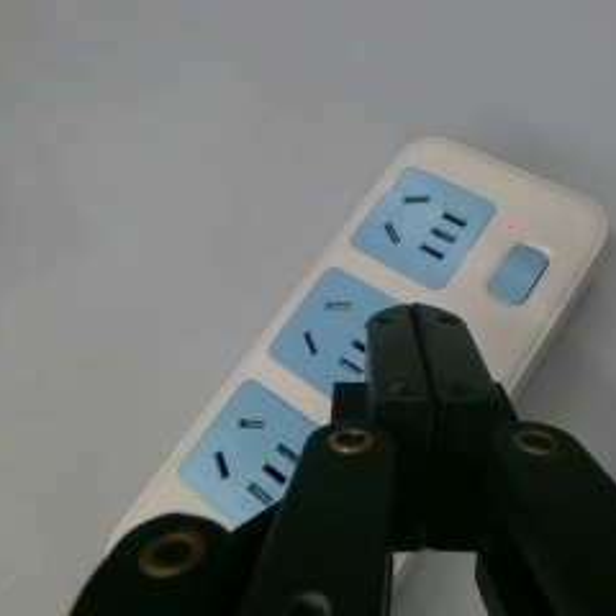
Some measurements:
<question>If you traced a finger across the picture starting from its left side, would it hit the power strip at [324, 327] after the blue switch at [514, 273]?</question>
<answer>no</answer>
<question>If the power strip at [324, 327] and the blue switch at [514, 273] traded places in a tray, with the blue switch at [514, 273] moving to where the power strip at [324, 327] is, which way in the image would the blue switch at [514, 273] move, left or right?</question>
<answer>left</answer>
